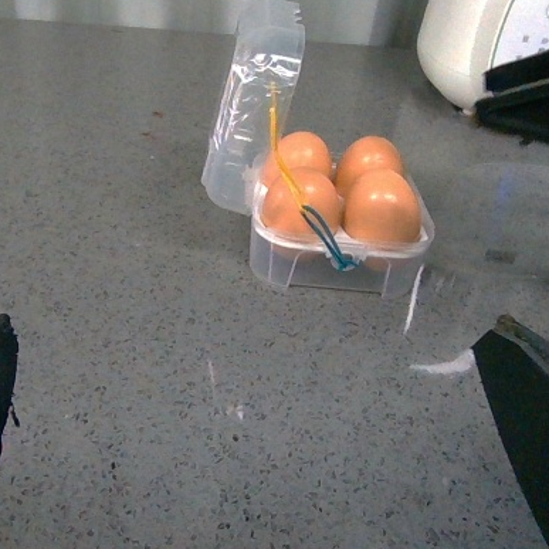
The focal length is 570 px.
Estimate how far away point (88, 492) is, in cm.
21.1
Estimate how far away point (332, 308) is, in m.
0.304
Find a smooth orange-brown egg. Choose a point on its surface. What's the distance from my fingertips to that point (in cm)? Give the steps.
Where the fingertips would meet: pixel (245, 337), depth ~ 10.2 cm
Smooth orange-brown egg: pixel (382, 212), depth ~ 29.4 cm
Ahead = object depth - fingertip depth = 29.4 - 10.2 = 19.2 cm
Right of the fingertips ~ 8.8 cm
Down from the fingertips ~ -2.4 cm
Total distance = sqrt(ahead**2 + right**2 + down**2) = sqrt(19.2**2 + 8.8**2 + (-2.4)**2) = 21.3 cm
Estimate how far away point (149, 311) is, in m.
0.295
